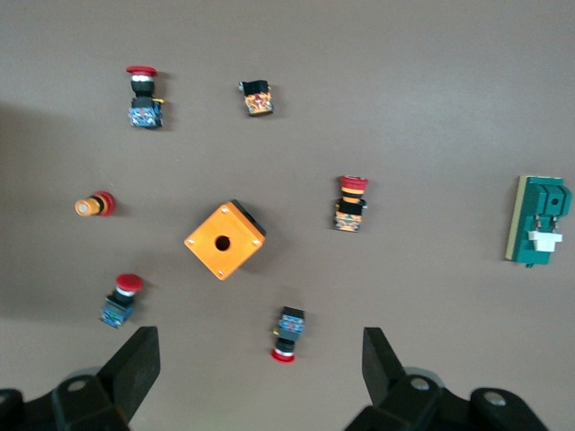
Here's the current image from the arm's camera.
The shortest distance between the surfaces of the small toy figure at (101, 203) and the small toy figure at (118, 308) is 9 cm.
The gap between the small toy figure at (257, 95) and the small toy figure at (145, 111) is 11 cm.
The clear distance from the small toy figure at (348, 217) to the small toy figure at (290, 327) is 14 cm.
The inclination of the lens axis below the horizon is 79 degrees.
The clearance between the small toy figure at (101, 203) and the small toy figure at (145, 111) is 11 cm.
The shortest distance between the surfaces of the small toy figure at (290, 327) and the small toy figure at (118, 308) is 21 cm.
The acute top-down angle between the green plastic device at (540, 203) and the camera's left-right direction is 86 degrees.
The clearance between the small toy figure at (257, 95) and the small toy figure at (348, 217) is 13 cm.
